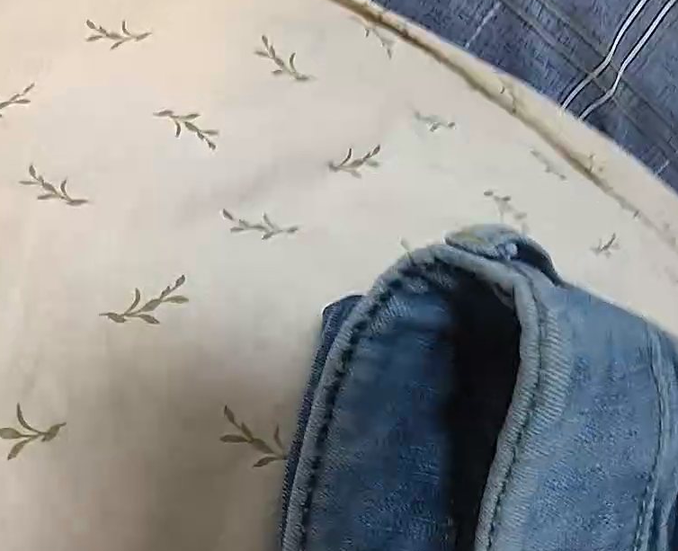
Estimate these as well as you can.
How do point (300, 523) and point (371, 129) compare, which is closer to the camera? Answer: point (300, 523)
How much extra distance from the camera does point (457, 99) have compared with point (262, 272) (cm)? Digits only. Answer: 6.8
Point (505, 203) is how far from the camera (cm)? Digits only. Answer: 22.2
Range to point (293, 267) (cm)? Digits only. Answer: 16.8
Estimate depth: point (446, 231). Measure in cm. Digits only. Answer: 20.2
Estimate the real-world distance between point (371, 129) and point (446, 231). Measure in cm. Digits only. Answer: 4.8
